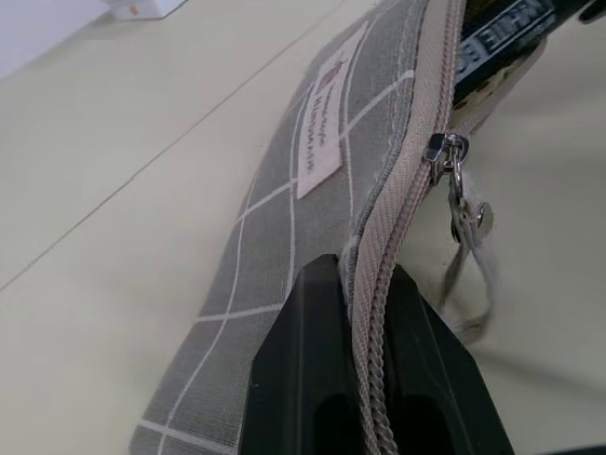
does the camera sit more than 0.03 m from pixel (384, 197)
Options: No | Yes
Yes
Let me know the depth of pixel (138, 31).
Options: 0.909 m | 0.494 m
0.494 m
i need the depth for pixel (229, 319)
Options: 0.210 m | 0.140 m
0.140 m
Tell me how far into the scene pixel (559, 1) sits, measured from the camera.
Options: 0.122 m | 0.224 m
0.122 m
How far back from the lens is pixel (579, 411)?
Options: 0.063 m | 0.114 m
0.114 m
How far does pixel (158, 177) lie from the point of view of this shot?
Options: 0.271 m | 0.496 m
0.271 m
